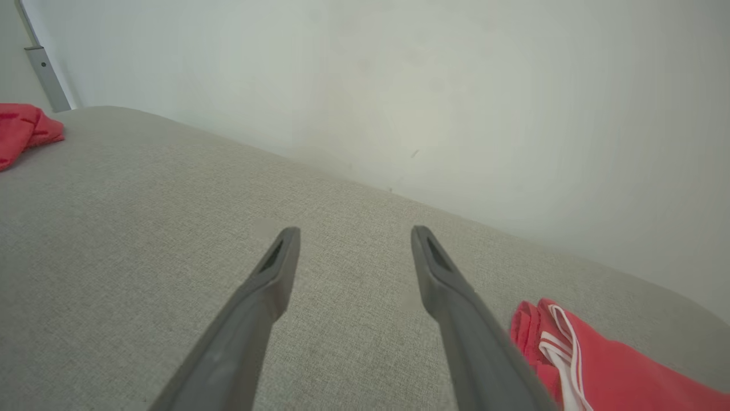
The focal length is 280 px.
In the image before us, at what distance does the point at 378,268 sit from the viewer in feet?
0.83

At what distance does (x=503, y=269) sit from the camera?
11.11 inches

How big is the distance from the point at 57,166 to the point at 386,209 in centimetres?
38.7

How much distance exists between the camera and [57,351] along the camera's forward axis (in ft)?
0.54

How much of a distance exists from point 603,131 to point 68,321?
59.4cm

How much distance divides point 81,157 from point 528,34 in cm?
58.1

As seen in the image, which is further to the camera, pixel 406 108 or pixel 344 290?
pixel 406 108

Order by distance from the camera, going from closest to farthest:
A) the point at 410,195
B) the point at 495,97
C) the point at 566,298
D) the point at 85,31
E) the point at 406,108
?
the point at 566,298 → the point at 495,97 → the point at 406,108 → the point at 410,195 → the point at 85,31

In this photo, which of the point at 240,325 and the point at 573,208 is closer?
the point at 240,325

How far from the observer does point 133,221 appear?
25.3 cm

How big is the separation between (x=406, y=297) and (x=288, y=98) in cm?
45.3

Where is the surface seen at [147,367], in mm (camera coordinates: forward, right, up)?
(165, -132, -100)

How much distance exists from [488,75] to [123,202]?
0.47 meters

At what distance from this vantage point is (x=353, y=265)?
9.90 inches

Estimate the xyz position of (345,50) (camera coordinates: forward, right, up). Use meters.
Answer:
(0.450, -0.028, 0.250)

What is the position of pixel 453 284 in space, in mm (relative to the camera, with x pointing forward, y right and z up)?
(79, 26, -23)

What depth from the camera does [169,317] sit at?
0.622 feet

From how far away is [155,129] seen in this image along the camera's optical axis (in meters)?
0.42

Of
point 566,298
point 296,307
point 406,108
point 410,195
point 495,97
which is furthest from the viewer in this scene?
point 410,195

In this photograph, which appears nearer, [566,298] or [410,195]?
[566,298]

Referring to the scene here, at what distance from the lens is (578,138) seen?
389mm

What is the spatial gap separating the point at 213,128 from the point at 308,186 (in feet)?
1.46

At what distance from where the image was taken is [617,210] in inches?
16.37
